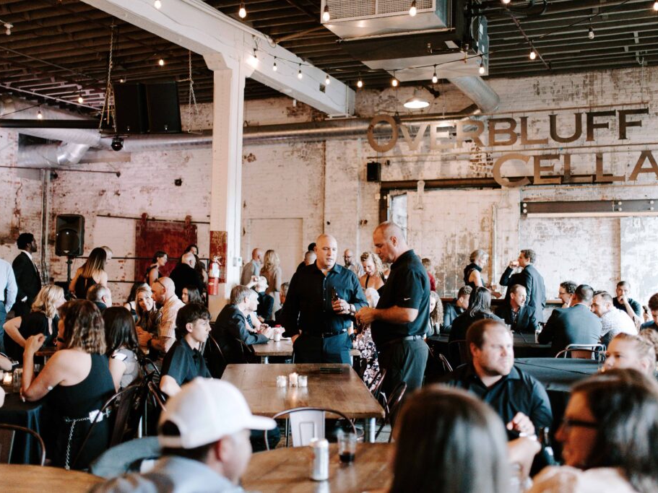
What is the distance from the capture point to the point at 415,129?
1193 centimetres

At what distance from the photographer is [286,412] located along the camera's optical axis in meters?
3.32

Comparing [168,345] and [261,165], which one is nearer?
[168,345]

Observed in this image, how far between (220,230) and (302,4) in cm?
300

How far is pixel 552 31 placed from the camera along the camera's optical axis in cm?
931

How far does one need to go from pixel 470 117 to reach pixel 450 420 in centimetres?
1084

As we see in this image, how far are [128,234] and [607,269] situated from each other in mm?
9170

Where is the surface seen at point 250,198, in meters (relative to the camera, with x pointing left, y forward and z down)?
(1.48, 13.21, -0.92)

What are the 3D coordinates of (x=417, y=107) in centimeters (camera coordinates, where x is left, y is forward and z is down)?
(-131, 1030, -207)

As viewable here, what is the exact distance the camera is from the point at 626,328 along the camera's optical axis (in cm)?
660

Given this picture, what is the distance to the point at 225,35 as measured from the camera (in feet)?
29.6

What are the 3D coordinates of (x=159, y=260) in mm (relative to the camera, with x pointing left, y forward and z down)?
(2584, 10688, 221)

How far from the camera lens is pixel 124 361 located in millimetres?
4524

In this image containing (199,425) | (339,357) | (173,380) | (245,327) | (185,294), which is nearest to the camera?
(199,425)

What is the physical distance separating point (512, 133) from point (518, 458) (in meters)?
8.97

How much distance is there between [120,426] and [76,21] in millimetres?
7516

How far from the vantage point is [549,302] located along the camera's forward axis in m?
11.1

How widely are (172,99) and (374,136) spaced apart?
12.4 ft

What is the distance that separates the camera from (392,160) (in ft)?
40.0

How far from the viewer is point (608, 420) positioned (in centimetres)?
171

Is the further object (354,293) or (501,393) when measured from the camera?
(354,293)

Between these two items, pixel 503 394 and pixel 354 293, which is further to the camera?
pixel 354 293

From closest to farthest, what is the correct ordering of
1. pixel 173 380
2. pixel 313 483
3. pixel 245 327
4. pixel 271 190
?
1. pixel 313 483
2. pixel 173 380
3. pixel 245 327
4. pixel 271 190
